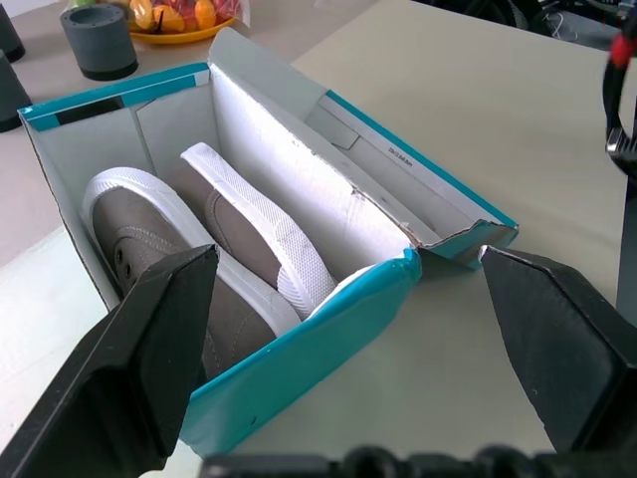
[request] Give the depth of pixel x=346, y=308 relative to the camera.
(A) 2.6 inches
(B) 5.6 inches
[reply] B
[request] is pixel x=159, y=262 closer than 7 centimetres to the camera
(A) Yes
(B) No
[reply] B
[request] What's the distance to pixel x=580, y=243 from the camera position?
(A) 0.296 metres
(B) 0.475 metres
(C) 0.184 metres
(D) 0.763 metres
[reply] A
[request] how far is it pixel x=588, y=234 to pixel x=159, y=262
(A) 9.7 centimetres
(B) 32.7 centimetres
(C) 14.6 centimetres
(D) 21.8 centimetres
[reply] B
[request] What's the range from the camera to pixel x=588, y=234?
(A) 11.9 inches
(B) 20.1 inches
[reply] A
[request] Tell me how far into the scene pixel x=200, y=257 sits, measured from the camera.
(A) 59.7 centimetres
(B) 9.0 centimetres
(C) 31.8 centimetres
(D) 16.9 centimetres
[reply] B
